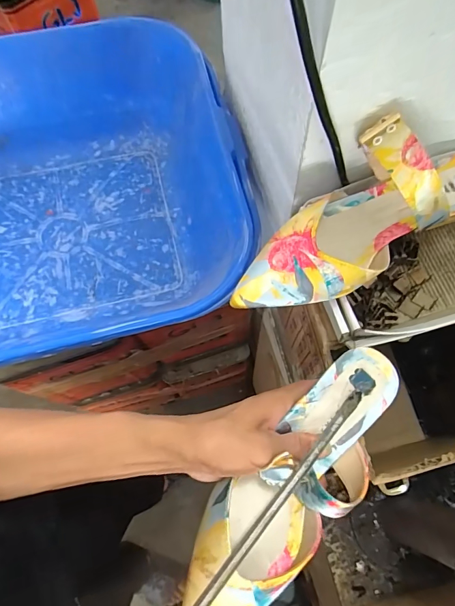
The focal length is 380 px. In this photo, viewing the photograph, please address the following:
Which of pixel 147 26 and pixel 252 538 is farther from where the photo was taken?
pixel 147 26

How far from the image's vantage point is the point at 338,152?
1.130 ft

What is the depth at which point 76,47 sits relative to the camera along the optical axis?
64.6 cm

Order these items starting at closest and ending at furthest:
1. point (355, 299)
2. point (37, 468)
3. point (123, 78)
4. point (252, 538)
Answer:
point (252, 538)
point (37, 468)
point (355, 299)
point (123, 78)

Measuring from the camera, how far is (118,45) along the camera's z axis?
0.642 metres

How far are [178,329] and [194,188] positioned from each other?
0.254 meters

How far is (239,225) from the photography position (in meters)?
0.512

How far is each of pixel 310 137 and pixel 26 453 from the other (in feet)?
1.131

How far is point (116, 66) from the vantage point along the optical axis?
2.188 ft

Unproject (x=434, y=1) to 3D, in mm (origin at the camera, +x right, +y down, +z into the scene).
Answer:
(133, -192, 248)

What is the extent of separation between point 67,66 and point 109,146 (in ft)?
0.446

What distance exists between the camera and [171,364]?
90.2 centimetres

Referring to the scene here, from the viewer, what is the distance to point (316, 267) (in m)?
0.312

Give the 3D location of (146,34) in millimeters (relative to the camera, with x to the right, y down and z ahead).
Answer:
(-126, -421, 627)

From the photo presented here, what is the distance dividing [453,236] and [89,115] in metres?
0.645

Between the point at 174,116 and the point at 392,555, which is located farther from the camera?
the point at 174,116

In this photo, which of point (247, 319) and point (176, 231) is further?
point (247, 319)

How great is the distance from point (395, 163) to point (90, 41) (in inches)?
22.52

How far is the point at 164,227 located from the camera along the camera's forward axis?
68.4 centimetres

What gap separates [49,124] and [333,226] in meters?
0.604

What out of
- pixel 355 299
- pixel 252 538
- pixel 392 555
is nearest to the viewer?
pixel 252 538

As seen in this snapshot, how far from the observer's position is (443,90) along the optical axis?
31.8 centimetres

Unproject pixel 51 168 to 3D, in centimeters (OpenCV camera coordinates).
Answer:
(-32.5, -24.8, 73.8)
